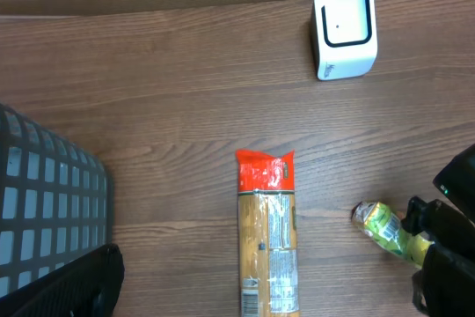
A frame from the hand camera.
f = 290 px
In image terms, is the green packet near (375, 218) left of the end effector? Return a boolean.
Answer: false
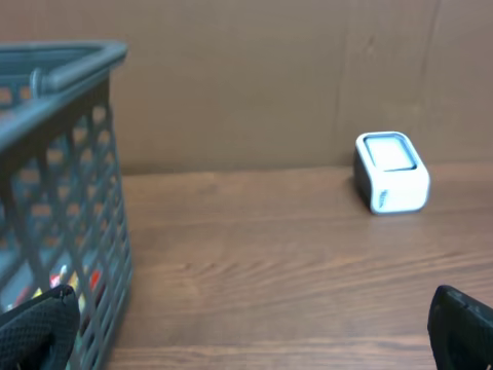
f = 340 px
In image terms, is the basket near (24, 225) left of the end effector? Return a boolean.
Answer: true
